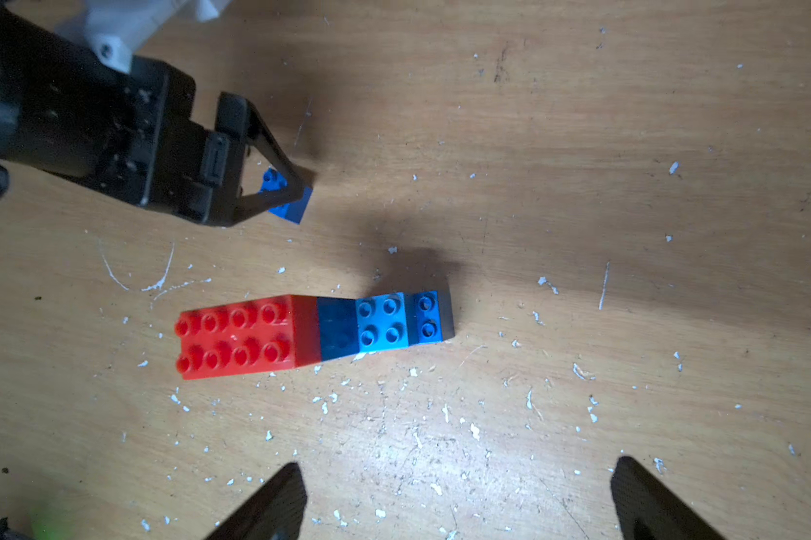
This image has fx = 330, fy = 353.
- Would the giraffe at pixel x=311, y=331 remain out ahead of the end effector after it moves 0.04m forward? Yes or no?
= Yes
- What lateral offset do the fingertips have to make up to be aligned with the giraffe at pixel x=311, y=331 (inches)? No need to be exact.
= 3 left
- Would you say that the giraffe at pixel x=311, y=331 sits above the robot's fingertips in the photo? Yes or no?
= Yes
